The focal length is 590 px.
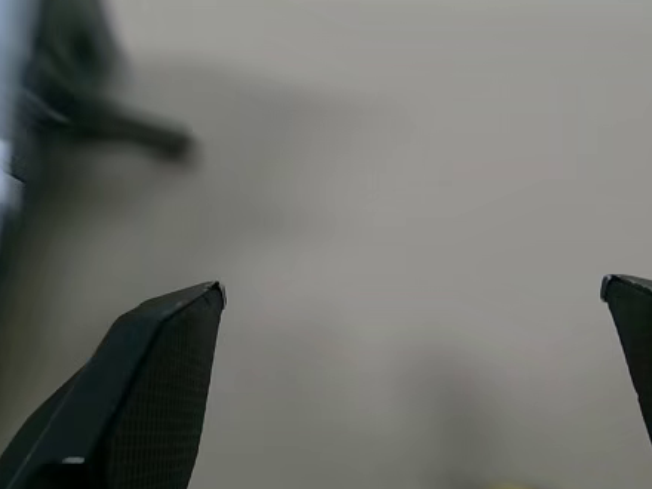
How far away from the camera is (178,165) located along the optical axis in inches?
9.19

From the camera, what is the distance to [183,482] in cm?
8.5

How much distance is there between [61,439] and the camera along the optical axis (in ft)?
0.199

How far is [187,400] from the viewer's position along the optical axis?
0.086 metres

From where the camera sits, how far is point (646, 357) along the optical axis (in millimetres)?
88

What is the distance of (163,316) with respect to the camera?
3.07 inches

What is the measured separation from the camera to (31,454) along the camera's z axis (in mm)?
60

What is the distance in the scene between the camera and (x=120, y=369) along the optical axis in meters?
0.069
